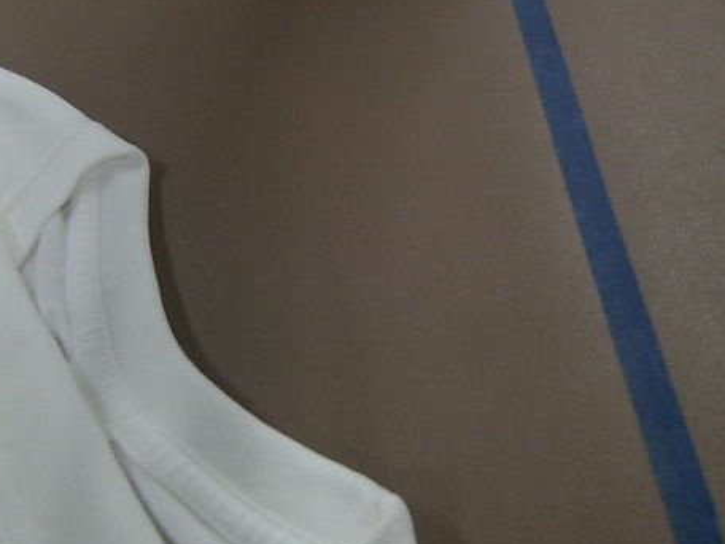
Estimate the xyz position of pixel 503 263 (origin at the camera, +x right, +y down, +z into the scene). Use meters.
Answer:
(0.038, -0.002, 0.198)

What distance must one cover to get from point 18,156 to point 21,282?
0.196 ft

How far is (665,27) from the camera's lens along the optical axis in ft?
0.737

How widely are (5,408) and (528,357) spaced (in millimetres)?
140

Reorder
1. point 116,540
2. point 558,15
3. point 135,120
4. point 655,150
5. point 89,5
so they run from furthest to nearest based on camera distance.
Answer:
point 89,5
point 135,120
point 558,15
point 655,150
point 116,540

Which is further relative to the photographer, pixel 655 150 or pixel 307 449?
pixel 655 150

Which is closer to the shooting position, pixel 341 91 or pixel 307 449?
pixel 307 449

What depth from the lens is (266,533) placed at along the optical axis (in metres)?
0.176

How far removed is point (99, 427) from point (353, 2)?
16.8 cm

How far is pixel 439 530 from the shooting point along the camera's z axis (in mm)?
168

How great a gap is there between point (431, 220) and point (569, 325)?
0.163ft

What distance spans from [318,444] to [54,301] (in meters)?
0.099

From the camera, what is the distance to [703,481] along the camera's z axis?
16.0cm

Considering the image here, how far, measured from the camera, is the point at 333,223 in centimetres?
21.7

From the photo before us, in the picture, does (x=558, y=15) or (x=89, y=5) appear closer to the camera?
(x=558, y=15)

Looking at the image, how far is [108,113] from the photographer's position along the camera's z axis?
265 mm

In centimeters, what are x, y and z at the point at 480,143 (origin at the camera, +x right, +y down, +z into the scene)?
(3.5, -3.8, 21.9)

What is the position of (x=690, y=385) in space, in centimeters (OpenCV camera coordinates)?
(7.6, 2.6, 17.1)

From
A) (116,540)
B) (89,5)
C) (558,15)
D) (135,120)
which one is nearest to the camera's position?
(116,540)

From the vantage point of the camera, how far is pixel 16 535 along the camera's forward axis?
179 millimetres

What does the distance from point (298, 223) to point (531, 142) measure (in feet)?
0.239

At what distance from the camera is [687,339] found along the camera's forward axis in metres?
0.176

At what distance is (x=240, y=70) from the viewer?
25.9cm
